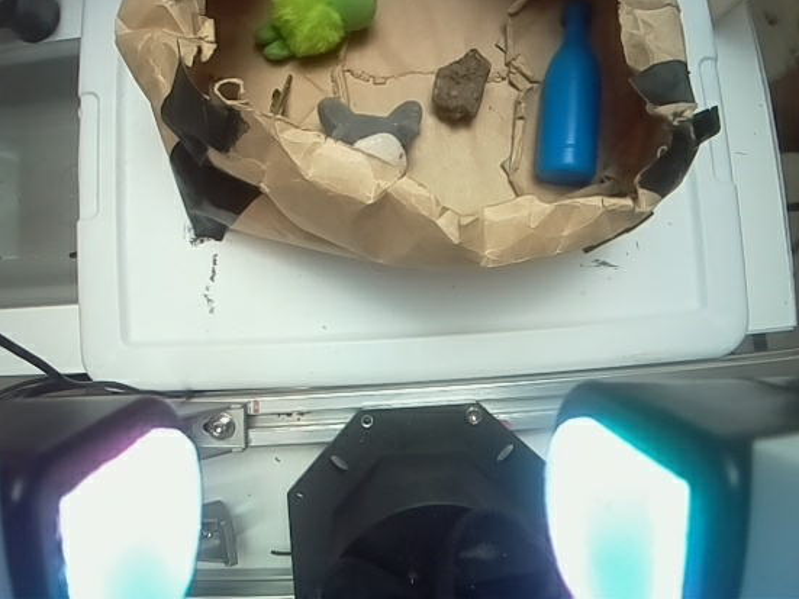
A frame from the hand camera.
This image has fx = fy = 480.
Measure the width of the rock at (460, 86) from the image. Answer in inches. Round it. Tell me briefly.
Something like 1 in.
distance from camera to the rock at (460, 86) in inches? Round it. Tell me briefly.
The depth is 11 in.
